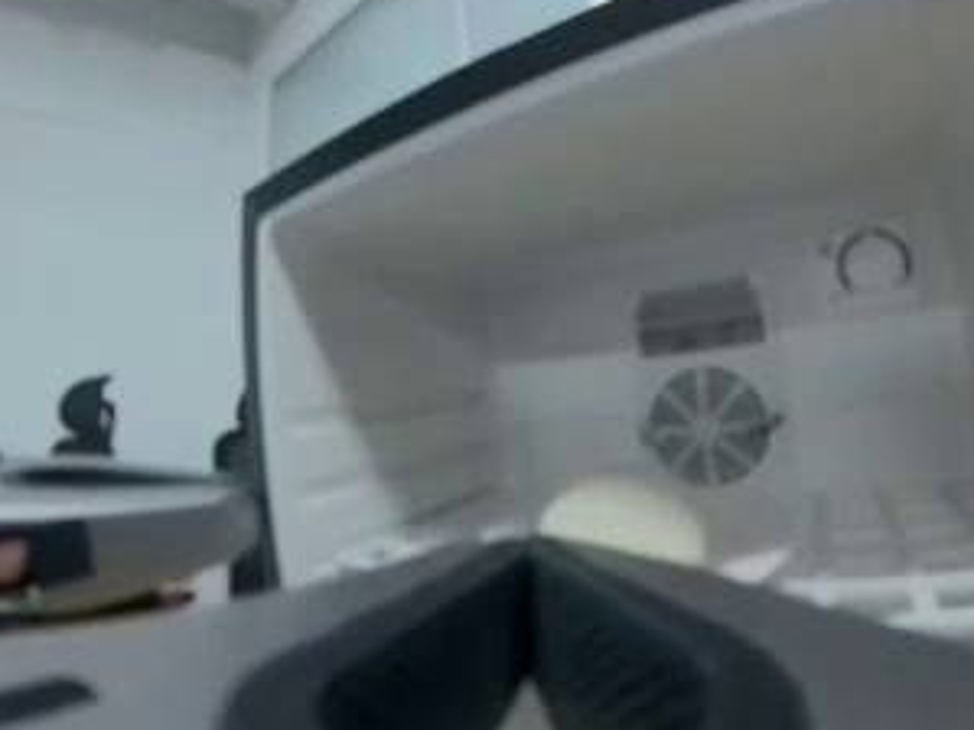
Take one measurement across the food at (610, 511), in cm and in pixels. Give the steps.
Actual size ≈ 6.6 cm
Opposite edges: (550, 499), (703, 530)
Apparent size = √((703 − 550)² + (530 − 499)²) = 156 px
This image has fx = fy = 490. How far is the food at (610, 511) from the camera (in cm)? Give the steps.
Depth = focal length × actual size / apparent size = 490 × 6.6 / 156 = 20.7 cm
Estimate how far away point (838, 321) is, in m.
0.272
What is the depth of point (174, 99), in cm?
170.5
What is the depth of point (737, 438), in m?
0.297
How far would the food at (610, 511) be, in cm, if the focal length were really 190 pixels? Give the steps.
Depth = focal length × actual size / apparent size = 190 × 6.6 / 156 = 8.0 cm
